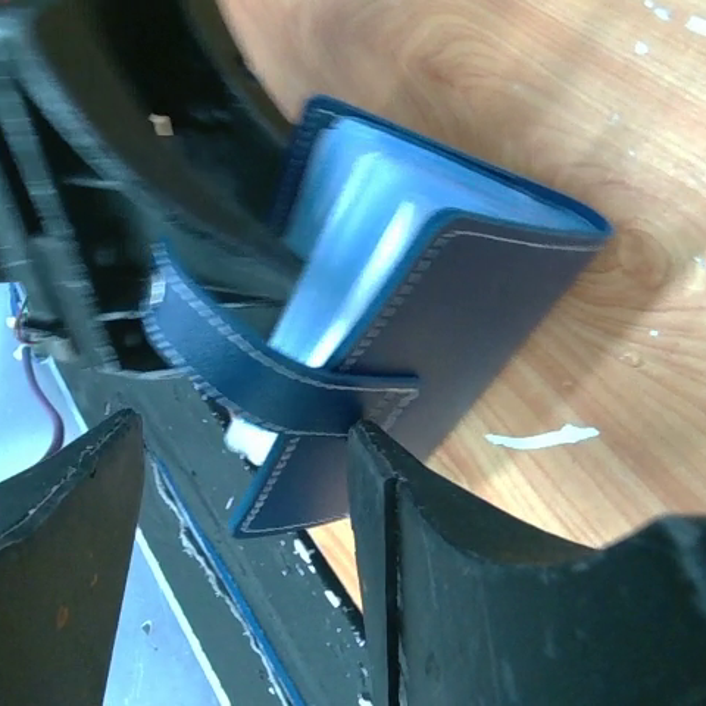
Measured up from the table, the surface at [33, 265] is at 11.0 centimetres.
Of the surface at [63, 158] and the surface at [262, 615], the surface at [63, 158] is higher.
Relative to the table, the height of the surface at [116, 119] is 10.3 centimetres.
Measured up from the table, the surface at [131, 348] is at 8.6 centimetres.
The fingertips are 8.2 centimetres off the table.
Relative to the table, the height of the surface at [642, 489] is 0.0 centimetres.
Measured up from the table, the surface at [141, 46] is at 7.9 centimetres.
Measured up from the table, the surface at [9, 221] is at 11.7 centimetres.
